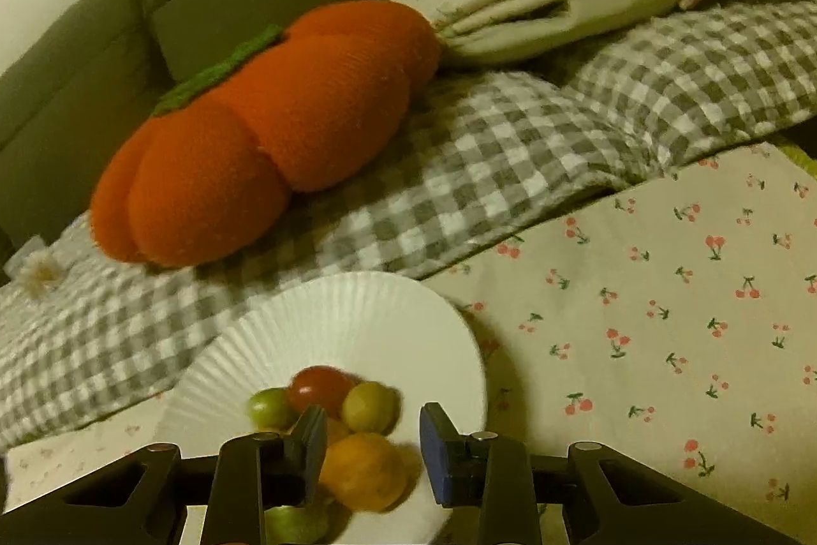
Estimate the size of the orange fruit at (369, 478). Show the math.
Actual size ≈ 3.7 cm
Endpoints: (337, 441), (393, 504)
Apparent size = sqrt((393 - 337)^2 + (504 - 441)^2) = 84 px
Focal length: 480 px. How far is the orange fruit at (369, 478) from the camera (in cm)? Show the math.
Distance = focal length * actual size / apparent size = 480 * 3.7 / 84 = 21.1 cm
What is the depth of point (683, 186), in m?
0.25
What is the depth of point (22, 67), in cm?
75.4
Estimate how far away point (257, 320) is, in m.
0.32
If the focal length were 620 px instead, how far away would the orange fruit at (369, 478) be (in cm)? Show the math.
Distance = focal length * actual size / apparent size = 620 * 3.7 / 84 = 27.3 cm
